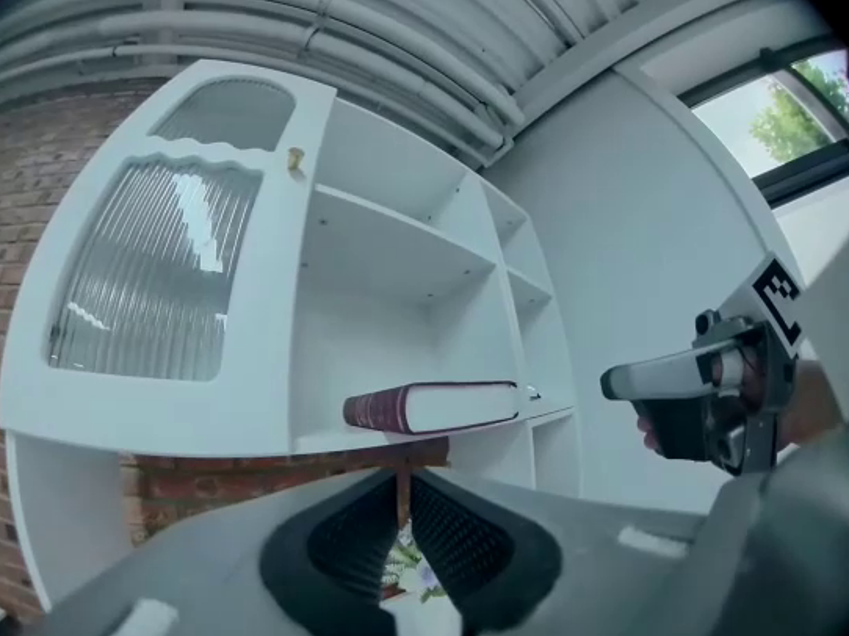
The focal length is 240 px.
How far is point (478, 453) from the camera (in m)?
0.49
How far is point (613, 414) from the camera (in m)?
0.69
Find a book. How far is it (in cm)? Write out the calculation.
Position in the image: (425, 408)
Endpoints: (428, 383), (433, 433)
Size in pixels = √((433 − 428)² + (433 − 383)²) = 50 px
True size ≈ 4.5 cm
Distance = focal length × true size ÷ size in pixels = 240 × 4.5 ÷ 50 = 21.6 cm
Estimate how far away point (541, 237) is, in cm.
95.5
